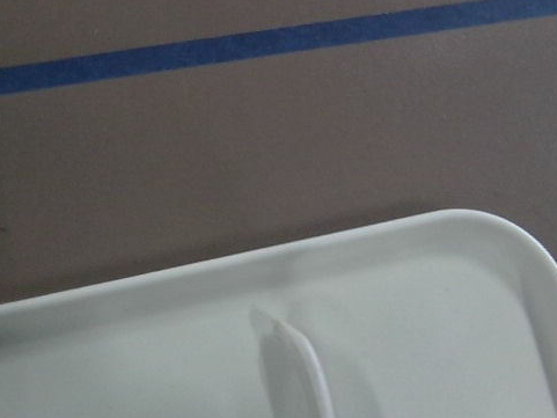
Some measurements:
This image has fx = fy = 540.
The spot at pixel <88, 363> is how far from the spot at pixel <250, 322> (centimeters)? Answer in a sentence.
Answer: My estimate is 4.9 cm.
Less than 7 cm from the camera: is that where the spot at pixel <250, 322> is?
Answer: no
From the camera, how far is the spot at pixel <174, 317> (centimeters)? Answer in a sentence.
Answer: The camera is 16.6 cm from the spot at pixel <174, 317>.
